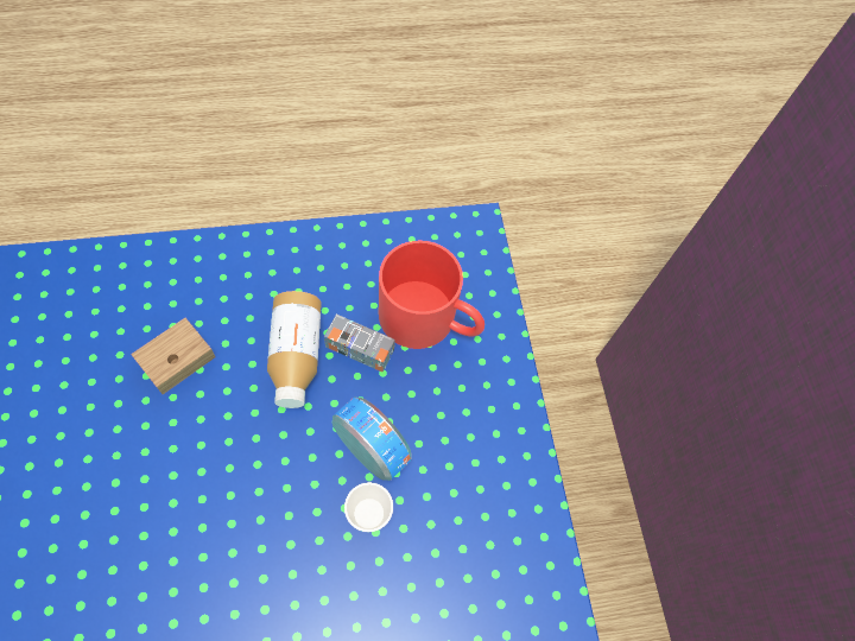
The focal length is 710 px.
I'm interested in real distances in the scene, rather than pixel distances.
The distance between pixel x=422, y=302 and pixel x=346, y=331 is 0.10 m.
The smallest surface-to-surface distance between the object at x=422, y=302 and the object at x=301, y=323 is 0.06 m.
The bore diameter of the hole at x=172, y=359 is 0.01 m.
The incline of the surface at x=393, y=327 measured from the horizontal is 90 deg.
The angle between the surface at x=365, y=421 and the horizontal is 10 deg.
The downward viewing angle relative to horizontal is 64 deg.
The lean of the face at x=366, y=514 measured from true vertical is 90 deg.
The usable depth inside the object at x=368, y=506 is 0.03 m.
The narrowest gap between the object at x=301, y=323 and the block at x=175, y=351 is 0.06 m.
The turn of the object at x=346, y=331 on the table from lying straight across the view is 24 deg.
